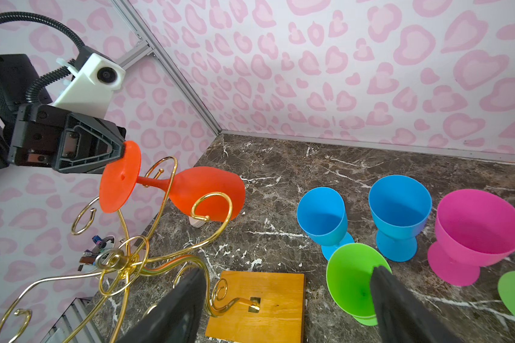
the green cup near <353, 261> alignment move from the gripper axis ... 100 mm right, 165 mm down.
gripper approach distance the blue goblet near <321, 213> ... 245 mm.
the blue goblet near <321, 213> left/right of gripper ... Right.
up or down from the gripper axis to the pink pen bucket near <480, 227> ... Down.
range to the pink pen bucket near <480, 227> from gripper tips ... 347 mm.
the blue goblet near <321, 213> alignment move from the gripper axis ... 71 mm right, 171 mm down.
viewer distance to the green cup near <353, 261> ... 294 mm.
